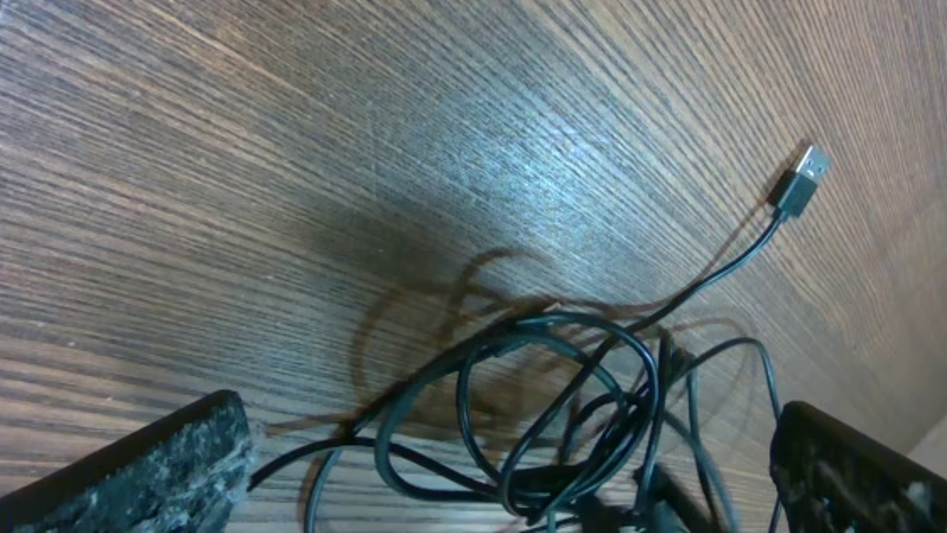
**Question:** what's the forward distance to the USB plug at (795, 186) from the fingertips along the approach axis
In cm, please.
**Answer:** 14.4 cm

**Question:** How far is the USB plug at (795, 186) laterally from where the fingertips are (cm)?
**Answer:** right by 11.8 cm

